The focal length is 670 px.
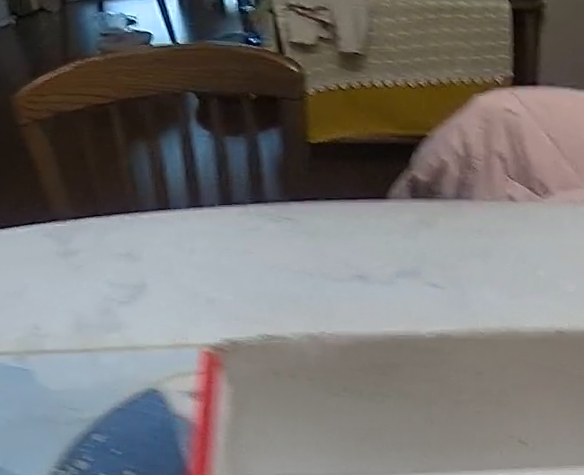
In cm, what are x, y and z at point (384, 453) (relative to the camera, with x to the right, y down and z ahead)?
(5.6, 12.0, 37.1)

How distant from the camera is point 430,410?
0.35 metres

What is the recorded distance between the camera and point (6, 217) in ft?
6.94

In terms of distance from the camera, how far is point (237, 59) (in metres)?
0.97

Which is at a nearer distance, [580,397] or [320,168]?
[580,397]

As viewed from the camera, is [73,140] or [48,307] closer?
[48,307]

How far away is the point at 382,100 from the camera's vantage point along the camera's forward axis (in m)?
1.99

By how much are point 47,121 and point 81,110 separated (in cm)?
5.6

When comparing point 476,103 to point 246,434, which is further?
point 476,103

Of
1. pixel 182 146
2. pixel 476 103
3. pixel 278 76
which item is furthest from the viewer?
pixel 182 146

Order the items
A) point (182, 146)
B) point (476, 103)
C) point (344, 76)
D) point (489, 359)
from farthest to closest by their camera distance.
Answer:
point (182, 146), point (344, 76), point (476, 103), point (489, 359)

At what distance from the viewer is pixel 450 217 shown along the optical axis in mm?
614

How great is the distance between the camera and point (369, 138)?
81.06 inches

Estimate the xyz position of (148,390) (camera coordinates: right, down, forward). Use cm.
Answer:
(-9.8, 10.5, 44.7)

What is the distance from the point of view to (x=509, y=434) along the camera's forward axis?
0.37 meters

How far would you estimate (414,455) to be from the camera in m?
0.37

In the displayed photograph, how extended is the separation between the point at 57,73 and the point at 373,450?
79.5 centimetres

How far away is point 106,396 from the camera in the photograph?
445 mm

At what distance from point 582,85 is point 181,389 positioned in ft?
6.71

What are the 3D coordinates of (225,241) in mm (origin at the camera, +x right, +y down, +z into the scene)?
(-58, 4, 593)

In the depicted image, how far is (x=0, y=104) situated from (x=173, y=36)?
0.98 meters

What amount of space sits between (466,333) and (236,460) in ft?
0.50

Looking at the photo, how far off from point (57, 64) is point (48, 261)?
10.383 feet
